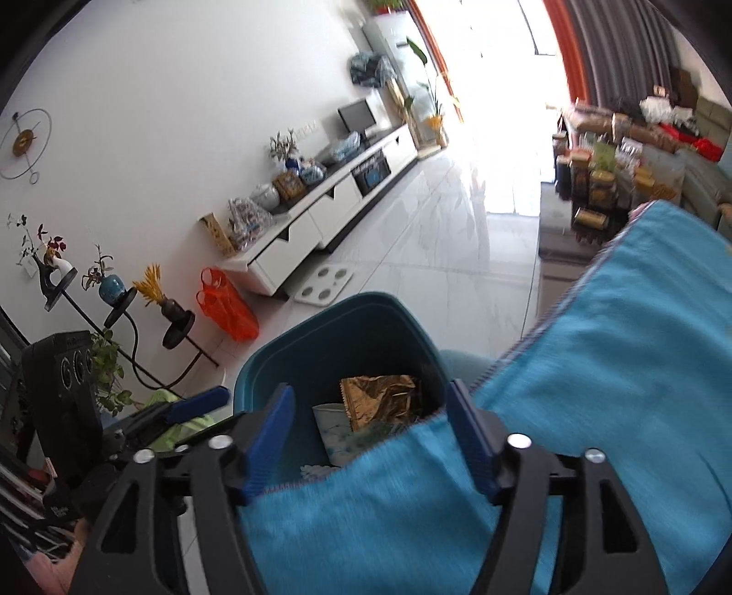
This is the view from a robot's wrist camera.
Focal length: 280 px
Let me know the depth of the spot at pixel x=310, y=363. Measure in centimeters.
29.4
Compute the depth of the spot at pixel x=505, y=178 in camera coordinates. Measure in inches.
65.8
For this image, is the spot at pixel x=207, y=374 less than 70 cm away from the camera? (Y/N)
N.
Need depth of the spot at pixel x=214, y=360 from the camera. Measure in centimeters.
140.0
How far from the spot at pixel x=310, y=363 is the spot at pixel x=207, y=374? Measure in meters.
1.358
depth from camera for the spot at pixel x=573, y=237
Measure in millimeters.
573
